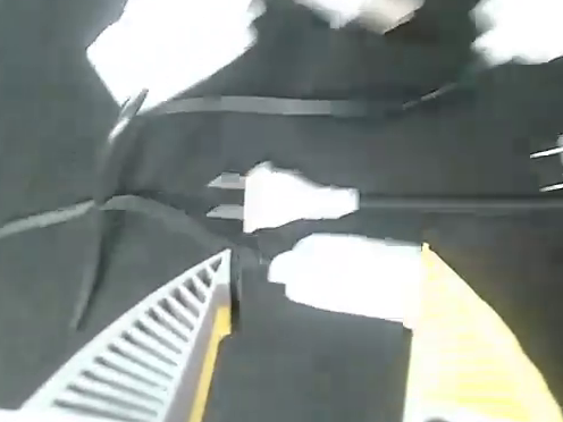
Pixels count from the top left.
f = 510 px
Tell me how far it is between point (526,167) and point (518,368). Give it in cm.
about 14.7 centimetres
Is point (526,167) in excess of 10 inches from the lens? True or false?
false
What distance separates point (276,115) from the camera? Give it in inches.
about 9.1 inches
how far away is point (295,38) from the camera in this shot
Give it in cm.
about 22.2 centimetres
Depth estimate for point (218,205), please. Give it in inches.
about 9.4 inches
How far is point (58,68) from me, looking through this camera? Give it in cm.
about 24.1 centimetres
